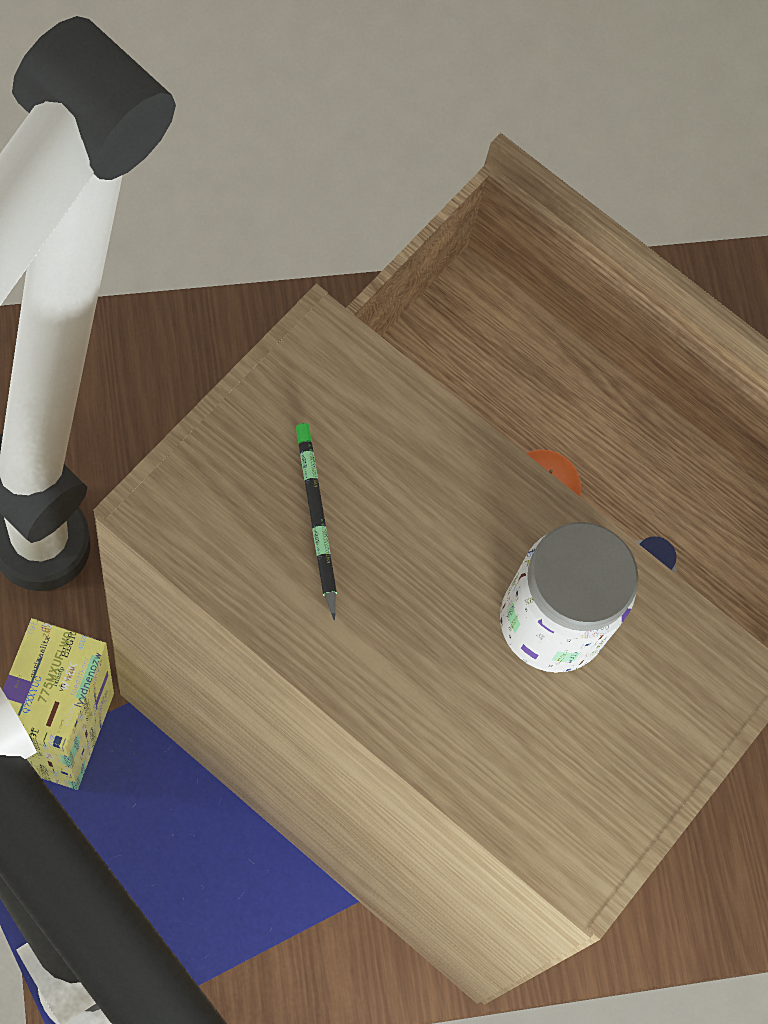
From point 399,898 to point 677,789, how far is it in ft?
1.224

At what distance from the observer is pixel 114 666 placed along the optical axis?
169.7cm

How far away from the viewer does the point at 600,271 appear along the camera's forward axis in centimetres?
139.5

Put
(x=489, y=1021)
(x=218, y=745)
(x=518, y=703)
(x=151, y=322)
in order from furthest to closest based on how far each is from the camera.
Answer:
(x=489, y=1021), (x=151, y=322), (x=218, y=745), (x=518, y=703)

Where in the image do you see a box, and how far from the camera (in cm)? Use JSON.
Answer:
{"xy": [60, 698], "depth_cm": 150.3}

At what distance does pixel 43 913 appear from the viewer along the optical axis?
1059 mm

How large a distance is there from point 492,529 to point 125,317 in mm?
683

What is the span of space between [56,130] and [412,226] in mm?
1784

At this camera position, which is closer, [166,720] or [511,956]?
[511,956]

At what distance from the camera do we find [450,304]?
1.490 m

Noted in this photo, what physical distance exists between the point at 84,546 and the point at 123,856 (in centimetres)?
28.8

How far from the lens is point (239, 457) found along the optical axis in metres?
1.259

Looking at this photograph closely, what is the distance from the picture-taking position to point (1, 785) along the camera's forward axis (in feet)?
3.485

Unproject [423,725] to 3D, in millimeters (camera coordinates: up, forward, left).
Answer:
(-141, 1207, -26)

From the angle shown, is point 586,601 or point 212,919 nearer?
point 586,601

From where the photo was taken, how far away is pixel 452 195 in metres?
2.898

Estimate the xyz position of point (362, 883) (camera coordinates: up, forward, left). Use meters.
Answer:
(-0.320, 1.569, 0.019)

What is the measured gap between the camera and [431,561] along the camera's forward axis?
1247 mm
